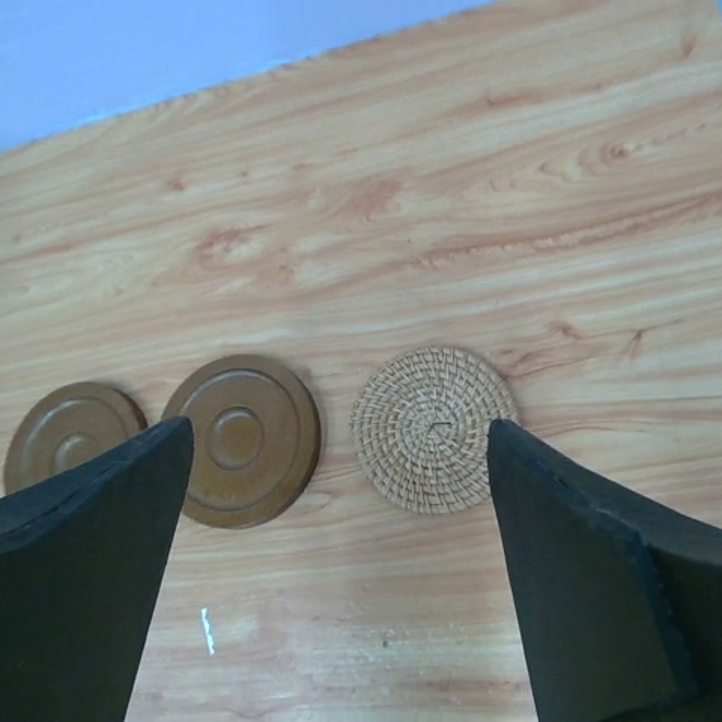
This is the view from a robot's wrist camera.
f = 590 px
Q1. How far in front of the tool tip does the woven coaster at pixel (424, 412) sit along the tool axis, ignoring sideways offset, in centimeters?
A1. 11.7 cm

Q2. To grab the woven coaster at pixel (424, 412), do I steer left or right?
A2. right

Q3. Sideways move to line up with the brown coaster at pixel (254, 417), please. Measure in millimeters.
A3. left 61 mm

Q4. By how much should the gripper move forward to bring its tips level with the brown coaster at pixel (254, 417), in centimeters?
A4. 12.8 cm

